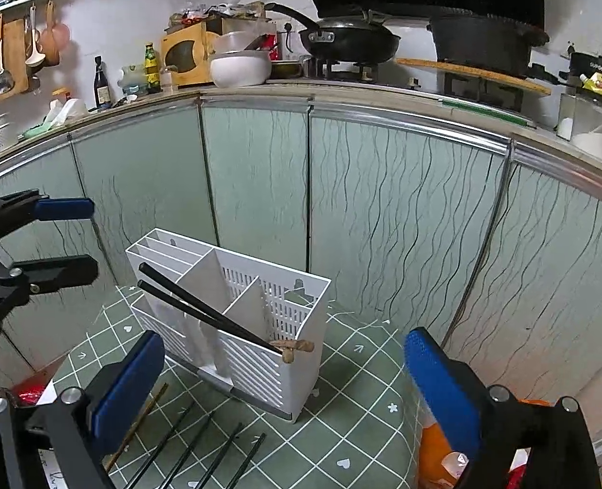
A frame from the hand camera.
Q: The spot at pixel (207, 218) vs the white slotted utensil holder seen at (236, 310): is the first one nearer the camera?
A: no
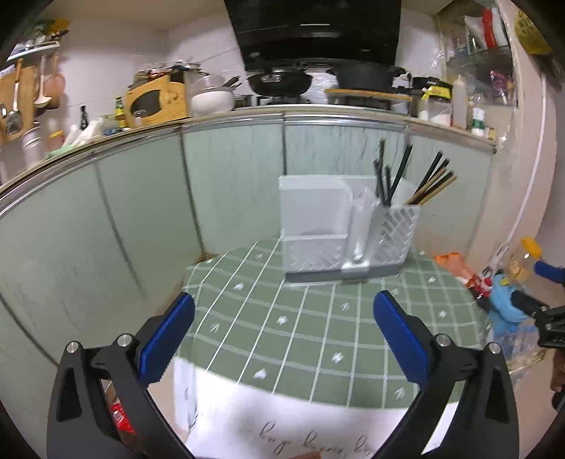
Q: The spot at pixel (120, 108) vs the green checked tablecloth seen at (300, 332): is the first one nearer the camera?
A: no
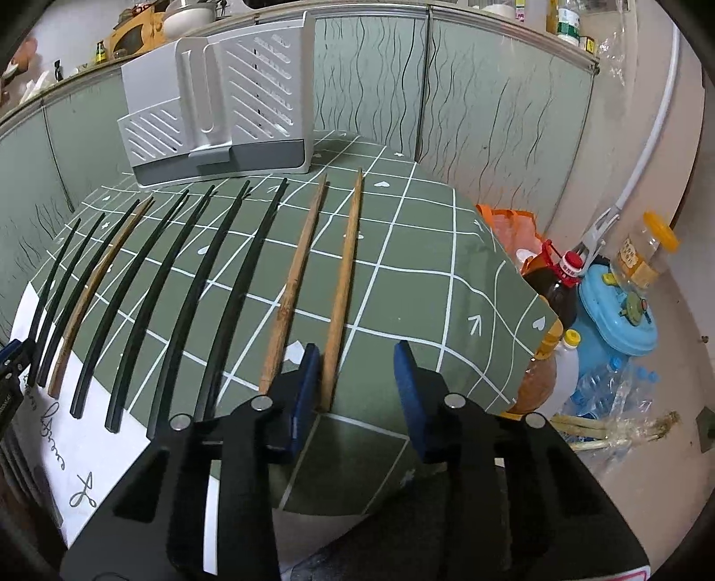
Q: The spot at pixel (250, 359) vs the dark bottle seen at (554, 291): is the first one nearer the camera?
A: yes
